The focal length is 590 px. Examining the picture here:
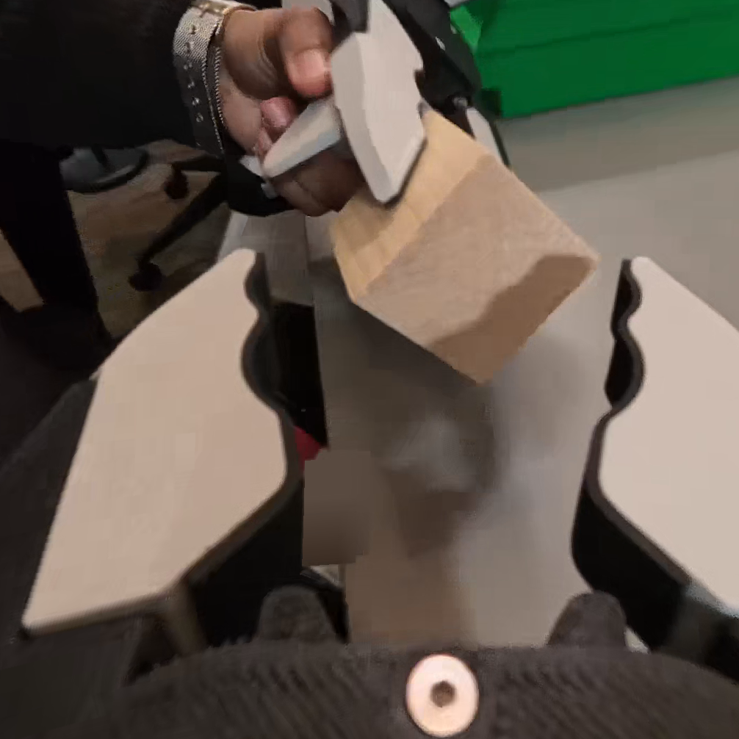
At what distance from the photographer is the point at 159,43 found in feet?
0.931

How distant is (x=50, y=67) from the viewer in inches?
12.23

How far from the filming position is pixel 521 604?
0.198 m

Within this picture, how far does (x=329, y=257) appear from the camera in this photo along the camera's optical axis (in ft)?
1.064

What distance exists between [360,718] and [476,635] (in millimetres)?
156

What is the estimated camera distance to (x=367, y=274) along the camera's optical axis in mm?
150

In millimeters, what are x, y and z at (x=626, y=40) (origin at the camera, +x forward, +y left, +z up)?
(336, -168, 214)

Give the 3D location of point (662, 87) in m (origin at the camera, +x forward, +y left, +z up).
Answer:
(0.371, -0.209, 0.201)

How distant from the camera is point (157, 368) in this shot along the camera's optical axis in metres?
0.097

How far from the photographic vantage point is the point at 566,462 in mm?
223

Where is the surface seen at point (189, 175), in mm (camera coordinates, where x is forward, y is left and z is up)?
(1735, 505, 579)

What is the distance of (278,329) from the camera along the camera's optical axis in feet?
1.078

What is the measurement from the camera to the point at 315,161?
23.4 centimetres
